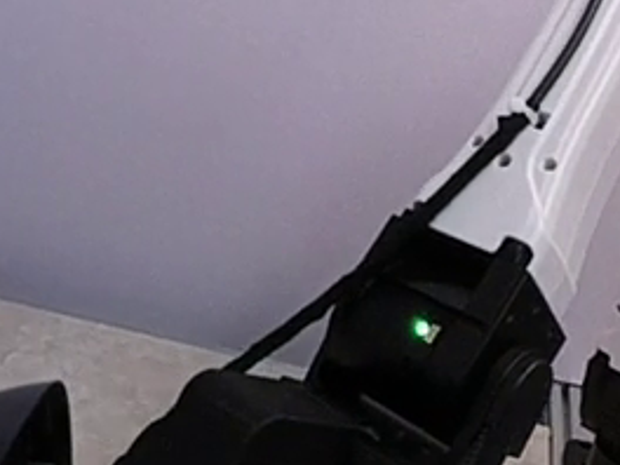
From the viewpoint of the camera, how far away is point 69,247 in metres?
0.872

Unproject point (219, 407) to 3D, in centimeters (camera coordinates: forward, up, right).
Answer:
(25.6, -5.5, -2.8)

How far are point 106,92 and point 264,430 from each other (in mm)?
621

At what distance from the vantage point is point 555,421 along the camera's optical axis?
0.724 meters

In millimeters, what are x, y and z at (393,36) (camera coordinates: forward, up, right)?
(730, 174, 77)

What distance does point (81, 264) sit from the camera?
874mm

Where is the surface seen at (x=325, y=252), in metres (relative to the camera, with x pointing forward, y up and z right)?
(0.805, -0.019, 0.015)

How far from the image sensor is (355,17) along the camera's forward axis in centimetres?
73.3

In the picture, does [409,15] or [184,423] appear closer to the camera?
[184,423]

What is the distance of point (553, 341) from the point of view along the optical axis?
0.316 m

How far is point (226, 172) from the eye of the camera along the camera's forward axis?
80.4 cm

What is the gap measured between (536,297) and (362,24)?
479 millimetres

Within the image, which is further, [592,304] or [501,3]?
[592,304]

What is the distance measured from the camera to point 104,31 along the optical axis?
2.591ft

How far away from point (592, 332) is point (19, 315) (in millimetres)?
564

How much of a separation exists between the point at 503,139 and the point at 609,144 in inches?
1.83

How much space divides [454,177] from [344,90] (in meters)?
0.443

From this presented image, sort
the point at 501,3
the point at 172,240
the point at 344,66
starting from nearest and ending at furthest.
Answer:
the point at 501,3 → the point at 344,66 → the point at 172,240

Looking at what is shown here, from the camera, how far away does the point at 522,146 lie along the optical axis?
0.319m

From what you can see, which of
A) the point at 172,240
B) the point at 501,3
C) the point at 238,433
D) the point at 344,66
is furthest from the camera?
the point at 172,240

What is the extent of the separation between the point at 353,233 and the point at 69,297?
33.0 cm

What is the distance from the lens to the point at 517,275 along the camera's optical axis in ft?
0.967
